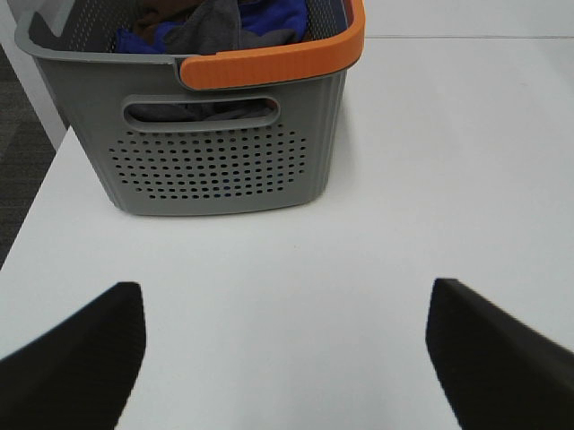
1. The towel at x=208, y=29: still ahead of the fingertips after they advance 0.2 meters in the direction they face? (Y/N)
Y.
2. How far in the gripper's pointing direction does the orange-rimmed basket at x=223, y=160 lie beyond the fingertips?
~11 inches.
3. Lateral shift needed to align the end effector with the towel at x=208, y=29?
Left: 3 inches.
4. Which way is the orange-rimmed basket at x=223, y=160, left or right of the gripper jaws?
Left.
